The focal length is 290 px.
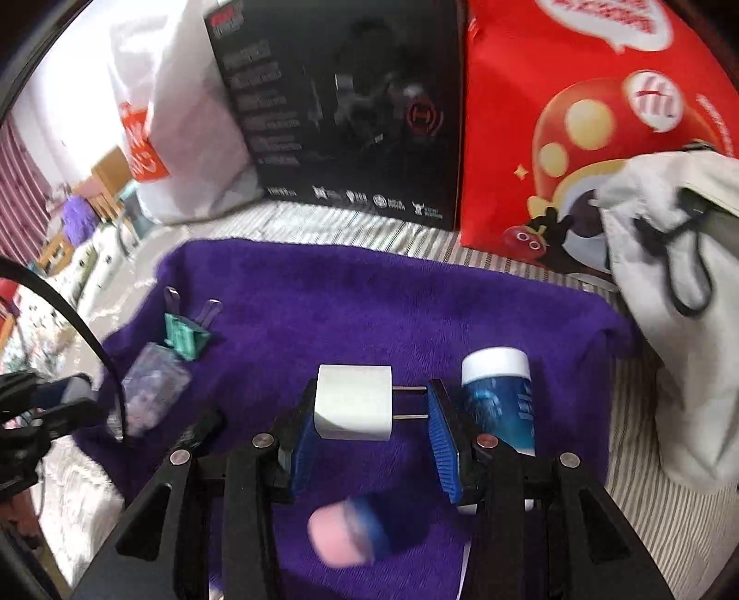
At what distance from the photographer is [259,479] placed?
0.200 ft

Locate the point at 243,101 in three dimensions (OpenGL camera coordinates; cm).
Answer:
(-12.0, 19.3, -18.3)

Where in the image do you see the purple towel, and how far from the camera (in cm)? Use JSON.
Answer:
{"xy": [370, 299], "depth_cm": 18.0}

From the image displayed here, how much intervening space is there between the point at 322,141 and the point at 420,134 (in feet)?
0.28

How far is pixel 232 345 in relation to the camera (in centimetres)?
18.5

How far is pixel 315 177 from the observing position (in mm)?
238

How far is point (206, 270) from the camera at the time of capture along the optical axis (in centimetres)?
21.0

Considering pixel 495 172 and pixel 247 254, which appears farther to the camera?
pixel 247 254

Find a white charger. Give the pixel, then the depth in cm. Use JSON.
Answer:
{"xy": [353, 401], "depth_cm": 9.8}

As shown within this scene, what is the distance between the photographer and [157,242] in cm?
30.3

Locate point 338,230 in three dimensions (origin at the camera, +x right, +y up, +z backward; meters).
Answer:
(-0.033, 0.076, -0.246)

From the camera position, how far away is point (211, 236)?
10.93 inches

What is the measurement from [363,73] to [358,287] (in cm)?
14.8

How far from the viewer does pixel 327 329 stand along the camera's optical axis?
0.597 feet

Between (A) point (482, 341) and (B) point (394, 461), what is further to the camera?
(A) point (482, 341)

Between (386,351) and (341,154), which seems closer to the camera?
(386,351)

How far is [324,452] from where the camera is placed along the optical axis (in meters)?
0.14

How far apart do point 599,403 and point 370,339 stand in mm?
138

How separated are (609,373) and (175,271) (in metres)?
0.32
